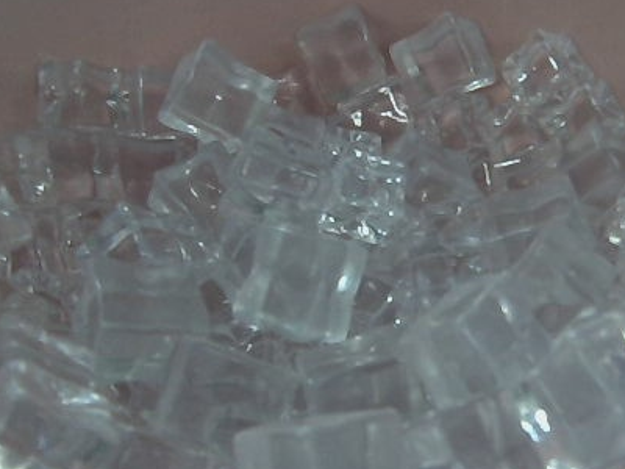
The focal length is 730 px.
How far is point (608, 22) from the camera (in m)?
0.206
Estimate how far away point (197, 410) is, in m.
0.154
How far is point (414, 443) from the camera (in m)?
0.137
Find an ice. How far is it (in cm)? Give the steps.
Location: (216, 96)
Endpoints: (173, 72), (249, 122)
Size in pixels = √((249 - 173)² + (122 - 72)²) = 91 px
Actual size ≈ 2.4 cm
Distance from the camera = focal length · actual size / size in pixels = 730 · 2.4 / 91 = 19.3 cm
